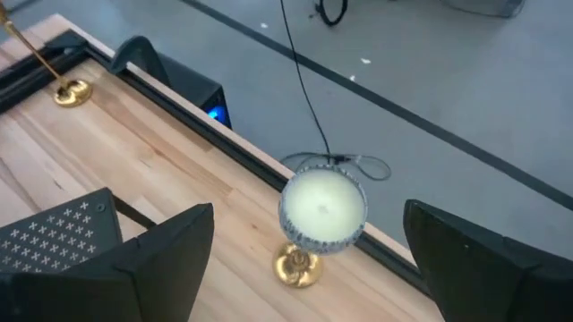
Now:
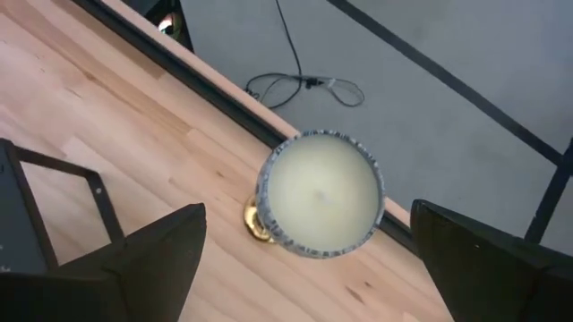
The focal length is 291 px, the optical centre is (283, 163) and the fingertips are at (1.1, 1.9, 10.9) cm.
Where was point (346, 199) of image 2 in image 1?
[342, 211]
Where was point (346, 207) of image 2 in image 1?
[341, 216]
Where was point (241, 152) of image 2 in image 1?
[272, 209]
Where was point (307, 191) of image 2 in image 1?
[313, 204]
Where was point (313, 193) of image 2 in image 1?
[318, 206]
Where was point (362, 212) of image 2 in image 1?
[353, 219]
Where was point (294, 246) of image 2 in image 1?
[302, 237]
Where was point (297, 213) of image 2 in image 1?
[306, 217]
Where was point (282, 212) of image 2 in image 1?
[295, 215]
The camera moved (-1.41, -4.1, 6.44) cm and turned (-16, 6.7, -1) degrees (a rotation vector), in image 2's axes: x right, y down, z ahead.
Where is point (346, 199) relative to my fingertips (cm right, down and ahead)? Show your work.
Match in image 1: (342, 211)
Lens distortion: small
Corrected for the turn = (342, 211) rotated by (16, -6.7, 1) degrees = (307, 130)
Shift in y = 130 - 199 = -69 px
Pixels from centre = 130 - 163 = -33 px
Depth = (focal length × move down - pixels from centre × move ahead) / shift = (291 × (-4.1) - (-33) × 6.44) / (-69) = (-1193.1 - (-212.52)) / (-69) = -980.58 / (-69) = 14.2 cm
Right of the camera = (x - centre x) × depth / focal length = (346 - 283) × 14.2 / 291 = 3.1 cm
Down from the camera = (y - centre y) × depth / focal length = (199 - 163) × 14.2 / 291 = 1.8 cm
From the fingertips = (right, down, depth) - fingertips = (3.1, 1.8, 14.2) - (1.1, 1.9, 10.9) = (2.0, -0.1, 3.3) cm
Is that point where the fingertips would close? no
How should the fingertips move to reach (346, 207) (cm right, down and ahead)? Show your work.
Match in image 1: (341, 216)
Lens distortion: small
Corrected for the turn = (341, 216) rotated by (16, -6.7, 1) degrees = (305, 134)
Shift in y = 134 - 207 = -73 px
Pixels from centre = 134 - 163 = -29 px
Depth = (focal length × move down - pixels from centre × move ahead) / shift = (291 × (-4.1) - (-29) × 6.44) / (-73) = (-1193.1 - (-186.76)) / (-73) = -1006.34 / (-73) = 13.8 cm
Right of the camera = (x - centre x) × depth / focal length = (346 - 283) × 13.8 / 291 = 3.0 cm
Down from the camera = (y - centre y) × depth / focal length = (207 - 163) × 13.8 / 291 = 2.1 cm
From the fingertips = (right, down, depth) - fingertips = (3.0, 2.1, 13.8) - (1.1, 1.9, 10.9) = (1.9, 0.2, 2.9) cm
Is that point where the fingertips would close? no
